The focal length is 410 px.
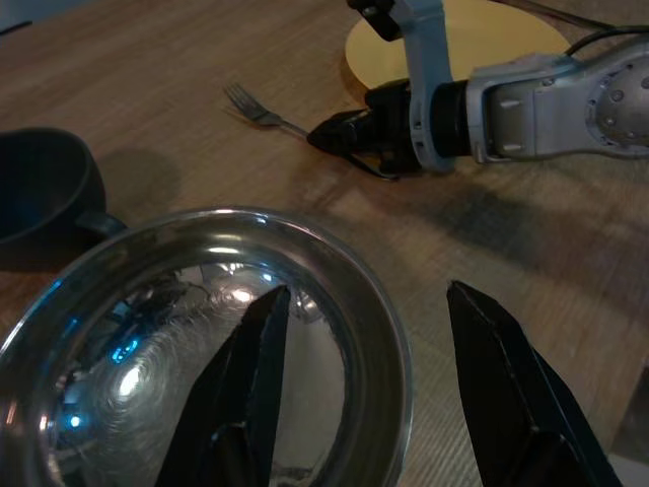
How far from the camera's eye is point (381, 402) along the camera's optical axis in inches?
7.40

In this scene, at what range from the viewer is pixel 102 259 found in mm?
206

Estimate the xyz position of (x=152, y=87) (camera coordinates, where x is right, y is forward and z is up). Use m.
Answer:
(-0.171, 0.400, 0.151)

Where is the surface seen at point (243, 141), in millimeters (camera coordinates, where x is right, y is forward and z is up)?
(-73, 354, 87)

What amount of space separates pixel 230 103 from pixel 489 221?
0.252 metres

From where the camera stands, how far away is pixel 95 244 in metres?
0.248

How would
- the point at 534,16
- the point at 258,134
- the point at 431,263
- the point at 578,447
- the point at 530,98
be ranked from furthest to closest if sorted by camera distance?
the point at 534,16 > the point at 258,134 > the point at 431,263 > the point at 530,98 > the point at 578,447

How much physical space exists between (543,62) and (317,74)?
0.784ft

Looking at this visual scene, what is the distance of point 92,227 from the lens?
23.4 cm

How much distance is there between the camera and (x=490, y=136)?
24.4 cm

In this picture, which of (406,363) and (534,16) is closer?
(406,363)

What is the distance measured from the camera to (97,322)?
0.670ft

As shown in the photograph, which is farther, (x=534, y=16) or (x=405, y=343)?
(x=534, y=16)

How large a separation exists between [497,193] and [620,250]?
0.303 ft

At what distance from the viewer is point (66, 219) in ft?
0.748

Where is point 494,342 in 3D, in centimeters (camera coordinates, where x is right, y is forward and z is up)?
(3.2, 7.9, -1.9)

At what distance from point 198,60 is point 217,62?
0.021m

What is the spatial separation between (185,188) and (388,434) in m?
0.235

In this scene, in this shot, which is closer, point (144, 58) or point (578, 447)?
point (578, 447)

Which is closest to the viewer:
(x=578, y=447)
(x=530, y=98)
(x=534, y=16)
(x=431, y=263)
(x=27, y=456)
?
(x=578, y=447)

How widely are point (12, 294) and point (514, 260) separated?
0.331m

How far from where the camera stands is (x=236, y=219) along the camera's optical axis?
0.734 feet

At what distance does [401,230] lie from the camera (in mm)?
297
